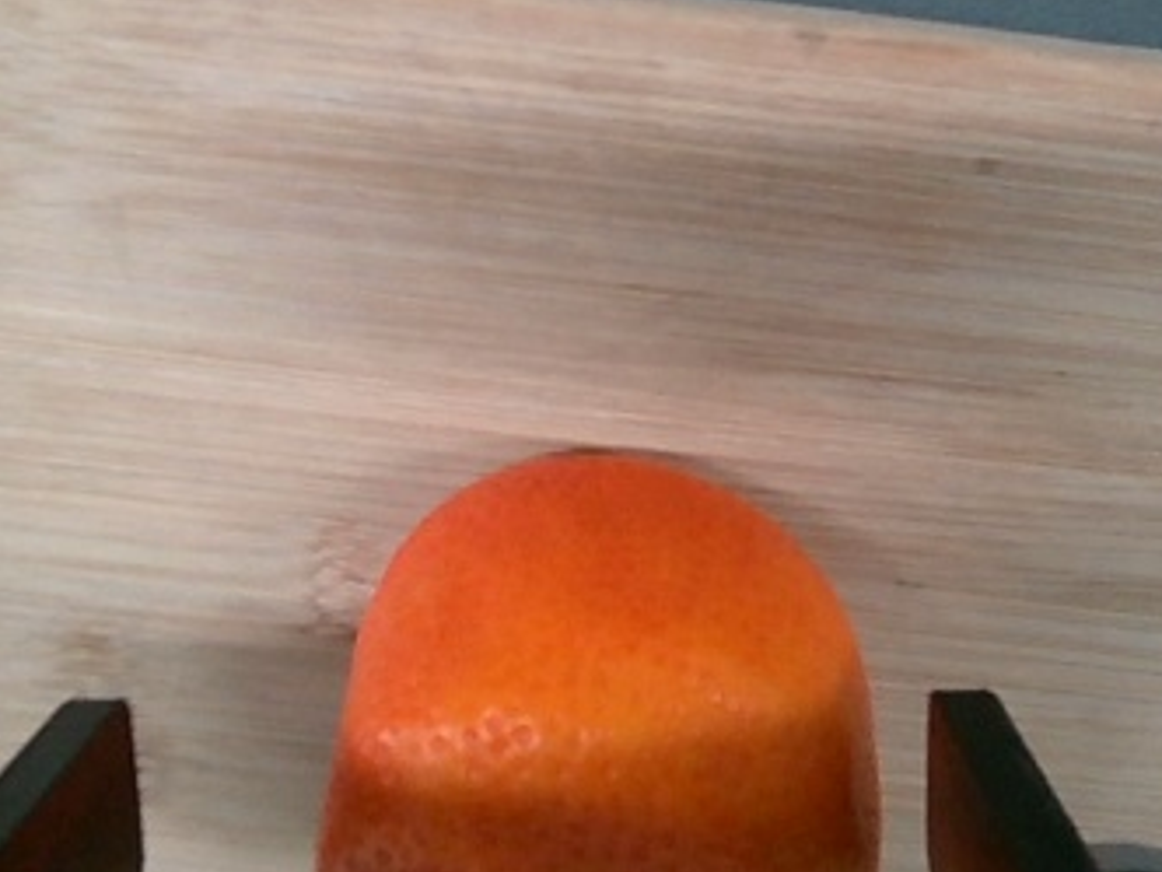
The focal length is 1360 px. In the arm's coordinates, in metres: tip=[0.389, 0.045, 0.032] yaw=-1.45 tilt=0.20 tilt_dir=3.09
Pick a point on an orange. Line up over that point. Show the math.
Orange: at (600, 835)
Spot straight below the gripper: (537, 783)
Gap right in the picture: about 0.010 m
Gap up in the picture: about 0.015 m (as if seen from straight overhead; perspective puts the point's pixel below the landing spot)
Picture right, in the arm's axes = (cos(yaw), sin(yaw)) = (cos(-1.45), sin(-1.45)) = (0.121, -0.993)
Picture up, in the arm's axes = (-sin(yaw), cos(yaw)) = (0.993, 0.121)
Move = gap right * picture right + gap up * picture up = 0.010 * (0.121, -0.993) + 0.015 * (0.993, 0.121) = (0.016, -0.008) m
Target = tip + move = (0.389, 0.045) + (0.016, -0.008) = (0.405, 0.037) m
Distance to move = sqrt(0.016^2 + (-0.008)^2) = 0.018 m
Lined up already (within 0.02 m)? 0.018 < 0.02, so yes
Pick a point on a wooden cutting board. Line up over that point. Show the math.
Wooden cutting board: at (8, 309)
Spot straight below the gripper: (537, 783)
Gap right in the picture: about -0.068 m
Gap up in the picture: about 0.054 m
Picture right, in the arm's axes = (cos(yaw), sin(yaw)) = (cos(-1.45), sin(-1.45)) = (0.121, -0.993)
Picture up, in the arm's axes = (-sin(yaw), cos(yaw)) = (0.993, 0.121)
Move = gap right * picture right + gap up * picture up = -0.068 * (0.121, -0.993) + 0.054 * (0.993, 0.121) = (0.045, 0.074) m
Target = tip + move = (0.389, 0.045) + (0.045, 0.074) = (0.434, 0.119) m
Distance to move = sqrt(0.045^2 + 0.074^2) = 0.087 m
Lined up already (within 0.02 m)? 0.087 >= 0.02, so no
